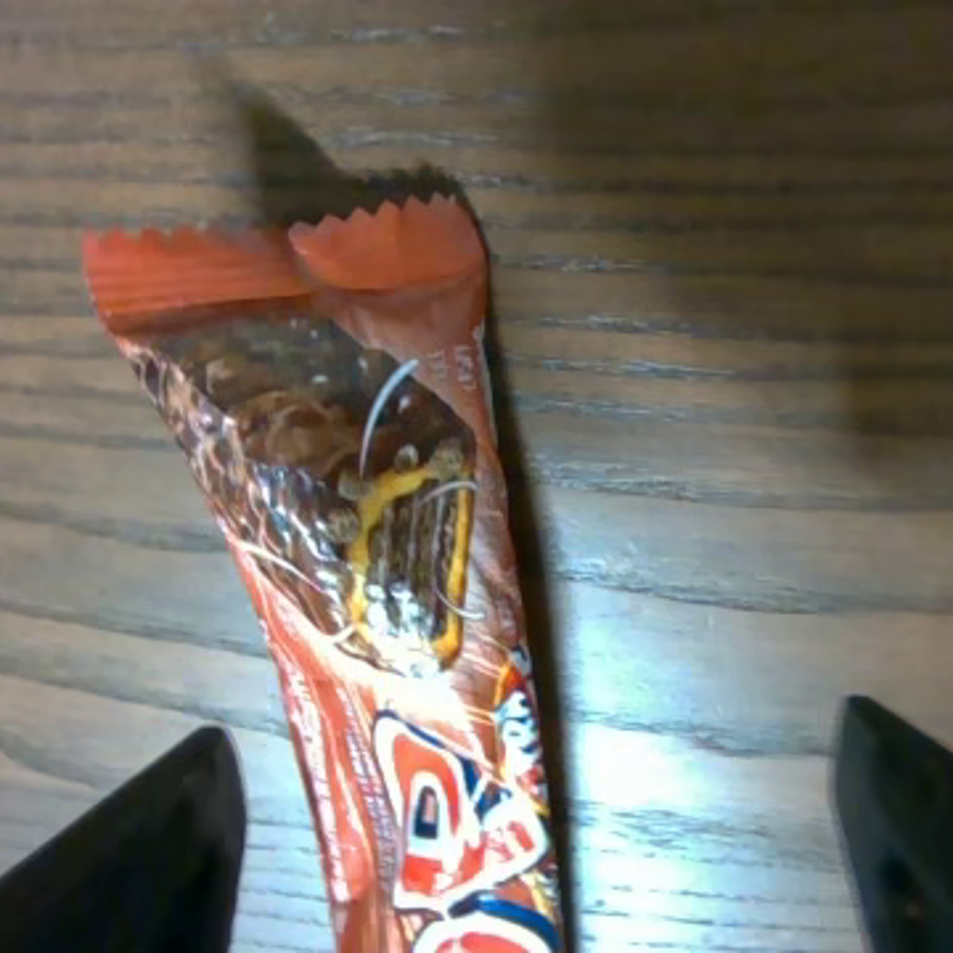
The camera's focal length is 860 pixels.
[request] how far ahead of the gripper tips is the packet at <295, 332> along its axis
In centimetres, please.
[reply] 3.7 centimetres forward.
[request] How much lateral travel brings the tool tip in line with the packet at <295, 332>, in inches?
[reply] 1.1 inches to the left or so.
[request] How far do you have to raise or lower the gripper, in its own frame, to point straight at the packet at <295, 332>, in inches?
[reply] You'd move 1.6 inches up.
